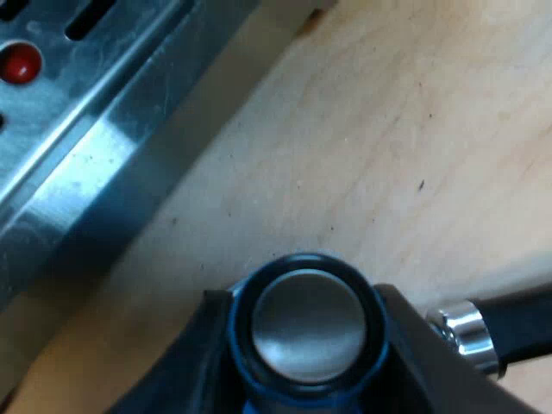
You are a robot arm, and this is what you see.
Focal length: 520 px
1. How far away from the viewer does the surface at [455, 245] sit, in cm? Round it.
16 centimetres
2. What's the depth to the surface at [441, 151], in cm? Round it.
17 centimetres
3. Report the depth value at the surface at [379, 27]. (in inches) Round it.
7 inches
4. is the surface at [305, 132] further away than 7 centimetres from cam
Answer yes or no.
yes
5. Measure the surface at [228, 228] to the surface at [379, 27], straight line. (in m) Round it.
0.08 metres
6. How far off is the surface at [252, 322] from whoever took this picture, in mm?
89 millimetres
